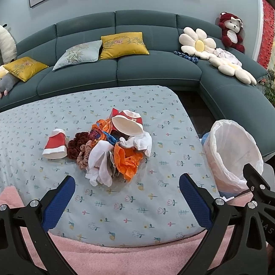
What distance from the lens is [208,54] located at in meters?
1.071

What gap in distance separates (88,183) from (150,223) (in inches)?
6.92

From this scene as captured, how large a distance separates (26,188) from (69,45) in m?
1.463

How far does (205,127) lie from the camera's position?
40.12 inches

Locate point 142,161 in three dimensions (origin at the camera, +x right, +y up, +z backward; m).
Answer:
(0.014, -0.062, -0.333)

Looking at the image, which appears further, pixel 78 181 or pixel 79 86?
pixel 79 86

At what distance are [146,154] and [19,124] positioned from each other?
59.0 cm

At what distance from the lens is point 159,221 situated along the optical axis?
0.788 ft

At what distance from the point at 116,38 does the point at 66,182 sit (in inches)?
50.61

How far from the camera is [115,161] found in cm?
22.3

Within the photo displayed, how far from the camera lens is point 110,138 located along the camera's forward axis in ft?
1.026

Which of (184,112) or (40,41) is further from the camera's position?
(40,41)

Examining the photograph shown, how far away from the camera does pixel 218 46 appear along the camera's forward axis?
110.9 centimetres

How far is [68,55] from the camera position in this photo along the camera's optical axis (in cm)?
85.0

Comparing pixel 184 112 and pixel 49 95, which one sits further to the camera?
pixel 49 95

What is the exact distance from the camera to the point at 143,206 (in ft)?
0.860

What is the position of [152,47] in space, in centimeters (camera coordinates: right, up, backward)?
(17.5, 94.0, -112.8)

